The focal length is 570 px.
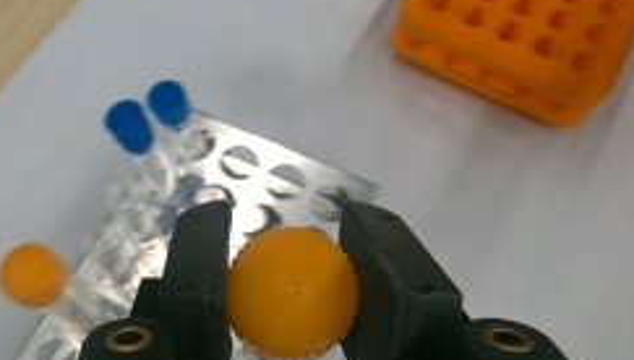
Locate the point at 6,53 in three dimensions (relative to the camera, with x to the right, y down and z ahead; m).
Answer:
(-0.233, -0.096, 0.400)

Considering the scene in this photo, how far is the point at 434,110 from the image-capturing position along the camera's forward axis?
1.235ft

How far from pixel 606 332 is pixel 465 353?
0.289 m

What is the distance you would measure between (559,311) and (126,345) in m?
0.303

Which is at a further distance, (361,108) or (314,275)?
(361,108)

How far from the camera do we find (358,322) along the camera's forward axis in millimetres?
91

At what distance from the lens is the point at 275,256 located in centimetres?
9.0

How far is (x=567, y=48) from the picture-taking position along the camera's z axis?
0.344m

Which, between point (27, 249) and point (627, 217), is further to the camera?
point (627, 217)

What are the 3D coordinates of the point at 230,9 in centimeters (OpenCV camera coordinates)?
(-6.2, -12.1, 40.4)

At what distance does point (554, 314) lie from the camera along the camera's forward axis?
0.323 metres

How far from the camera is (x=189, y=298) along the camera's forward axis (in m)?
0.072

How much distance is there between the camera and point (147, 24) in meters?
0.393

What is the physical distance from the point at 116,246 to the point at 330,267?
0.166m

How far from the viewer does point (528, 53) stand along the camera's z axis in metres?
0.339

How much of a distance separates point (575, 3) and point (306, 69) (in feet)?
0.536

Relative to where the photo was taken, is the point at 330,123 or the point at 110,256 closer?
the point at 110,256

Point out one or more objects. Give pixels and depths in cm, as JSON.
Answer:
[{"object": "orange rack", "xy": [551, 3], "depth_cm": 35.8}, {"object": "orange-capped tube", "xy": [293, 293], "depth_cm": 8.7}]
